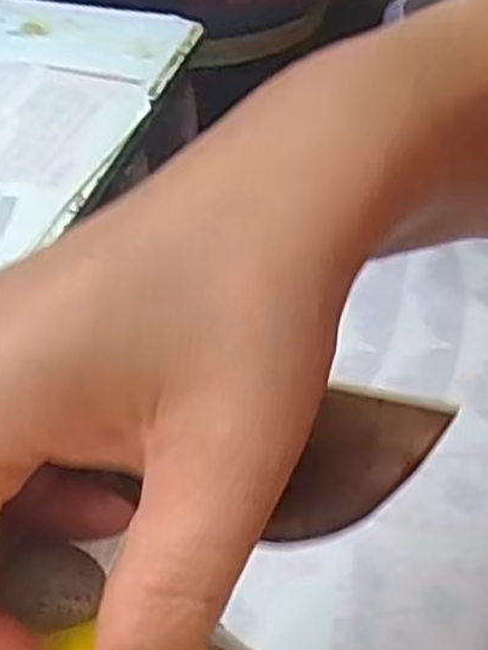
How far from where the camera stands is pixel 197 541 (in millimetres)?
161

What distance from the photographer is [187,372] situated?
16.4 centimetres

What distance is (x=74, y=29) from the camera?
0.524 m

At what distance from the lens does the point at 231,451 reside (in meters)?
0.162

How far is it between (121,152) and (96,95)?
5.3 cm

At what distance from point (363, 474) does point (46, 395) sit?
0.243 ft

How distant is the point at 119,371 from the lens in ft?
0.525

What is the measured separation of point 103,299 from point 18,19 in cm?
42.2

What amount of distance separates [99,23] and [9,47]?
0.058 m

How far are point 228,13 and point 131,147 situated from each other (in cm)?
19.3

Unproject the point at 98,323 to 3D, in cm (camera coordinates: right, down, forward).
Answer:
(-2.7, 0.0, 16.0)

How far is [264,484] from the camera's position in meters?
0.163

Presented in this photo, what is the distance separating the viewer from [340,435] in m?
0.201

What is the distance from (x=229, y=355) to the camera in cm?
16.5

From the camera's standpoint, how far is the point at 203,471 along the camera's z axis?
16.2cm

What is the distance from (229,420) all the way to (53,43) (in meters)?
0.401

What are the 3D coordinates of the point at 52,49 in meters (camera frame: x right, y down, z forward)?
(-0.107, -0.152, 0.501)

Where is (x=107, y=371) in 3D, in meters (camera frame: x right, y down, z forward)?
(-0.025, 0.009, 0.159)
